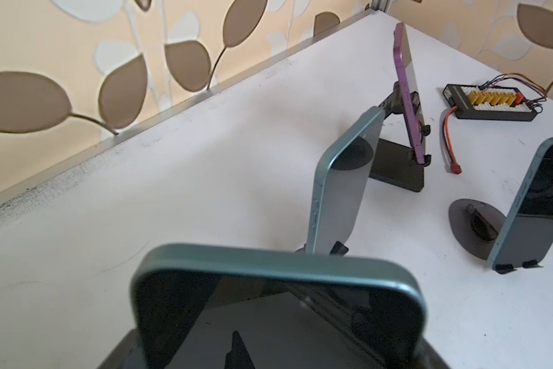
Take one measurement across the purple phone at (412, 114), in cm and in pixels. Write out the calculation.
Physical size: about 15.3 cm
Edge pixels: (396, 25), (422, 165)
Apparent size = sqrt((422 - 396)^2 + (165 - 25)^2) = 142 px
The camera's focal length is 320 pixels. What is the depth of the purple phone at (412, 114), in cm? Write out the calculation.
Depth = focal length * physical size / apparent size = 320 * 15.3 / 142 = 34.5 cm
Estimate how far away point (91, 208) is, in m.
0.37
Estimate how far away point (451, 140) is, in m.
0.50
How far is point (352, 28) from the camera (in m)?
0.69
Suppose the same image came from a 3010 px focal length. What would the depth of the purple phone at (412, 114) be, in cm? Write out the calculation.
Depth = focal length * physical size / apparent size = 3010 * 15.3 / 142 = 324.3 cm
